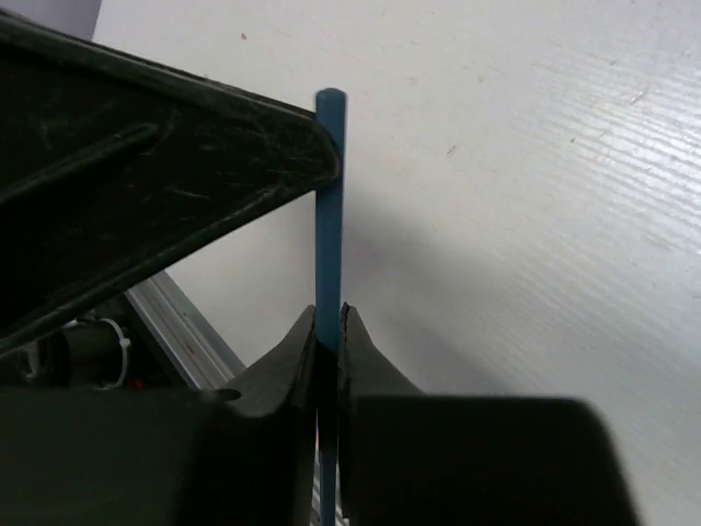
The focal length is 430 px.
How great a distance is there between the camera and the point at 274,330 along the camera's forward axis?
304 millimetres

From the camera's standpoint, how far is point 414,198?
9.38 inches

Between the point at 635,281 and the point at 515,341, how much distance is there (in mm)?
58

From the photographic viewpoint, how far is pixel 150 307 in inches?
15.83

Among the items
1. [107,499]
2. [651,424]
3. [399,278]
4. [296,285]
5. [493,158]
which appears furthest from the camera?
[296,285]

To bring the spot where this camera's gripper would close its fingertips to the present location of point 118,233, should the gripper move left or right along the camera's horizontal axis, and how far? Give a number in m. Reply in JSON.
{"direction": "left", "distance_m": 0.031}

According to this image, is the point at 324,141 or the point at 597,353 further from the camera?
the point at 597,353

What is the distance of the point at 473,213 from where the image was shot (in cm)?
21.9

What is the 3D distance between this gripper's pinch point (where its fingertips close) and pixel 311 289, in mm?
135

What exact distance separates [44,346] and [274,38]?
0.983 feet

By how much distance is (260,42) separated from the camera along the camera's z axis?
1.020 feet

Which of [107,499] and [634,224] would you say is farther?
[634,224]

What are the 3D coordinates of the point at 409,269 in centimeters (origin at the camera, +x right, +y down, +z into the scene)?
(3.3, 0.0, 24.1)

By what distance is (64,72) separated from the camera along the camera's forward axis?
61mm

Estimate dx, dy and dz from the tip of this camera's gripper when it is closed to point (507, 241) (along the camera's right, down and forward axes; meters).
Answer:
(0.083, -0.030, 0.059)

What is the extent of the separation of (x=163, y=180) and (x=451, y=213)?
0.588 feet

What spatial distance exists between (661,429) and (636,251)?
7.3 centimetres

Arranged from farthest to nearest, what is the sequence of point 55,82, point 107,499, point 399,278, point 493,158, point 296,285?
point 296,285 → point 399,278 → point 493,158 → point 55,82 → point 107,499

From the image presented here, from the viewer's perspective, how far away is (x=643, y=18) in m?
0.18

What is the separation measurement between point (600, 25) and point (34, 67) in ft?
0.70

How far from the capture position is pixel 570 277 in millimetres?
193

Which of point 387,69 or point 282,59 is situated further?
point 282,59

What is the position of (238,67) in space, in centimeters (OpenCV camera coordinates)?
(-8.6, -15.4, 32.5)

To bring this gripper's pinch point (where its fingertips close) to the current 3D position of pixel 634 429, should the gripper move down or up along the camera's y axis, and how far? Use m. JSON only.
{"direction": "down", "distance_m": 0.051}

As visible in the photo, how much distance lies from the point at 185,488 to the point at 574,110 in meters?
0.21

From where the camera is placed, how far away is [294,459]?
0.228ft

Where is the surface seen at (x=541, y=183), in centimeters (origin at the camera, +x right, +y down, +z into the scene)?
(8.9, -4.0, 20.0)
